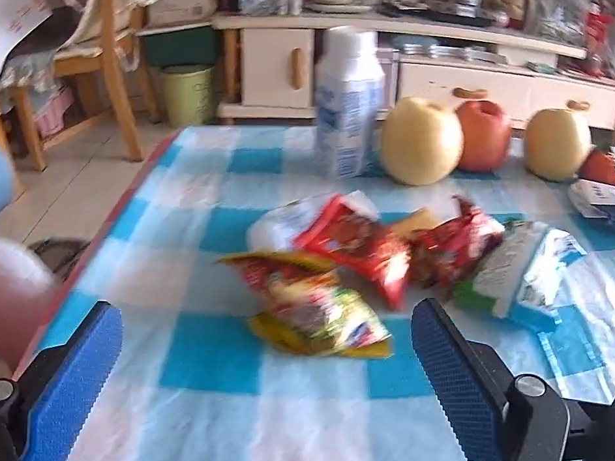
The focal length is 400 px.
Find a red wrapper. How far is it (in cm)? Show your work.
Location: (341, 235)
Endpoints: (316, 220), (406, 278)
Apparent span = √((406 - 316)² + (278 - 220)²) = 107 px
True span ≈ 7.0 cm
Distance = focal length · true span / apparent span = 400 · 7.0 / 107 = 26.2 cm
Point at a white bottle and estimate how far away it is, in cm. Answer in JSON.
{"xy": [349, 73], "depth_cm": 31.2}
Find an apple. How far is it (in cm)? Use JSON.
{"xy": [486, 123], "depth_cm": 34.1}
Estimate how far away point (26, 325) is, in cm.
24.7
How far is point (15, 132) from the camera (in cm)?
132.7
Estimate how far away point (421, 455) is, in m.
0.153
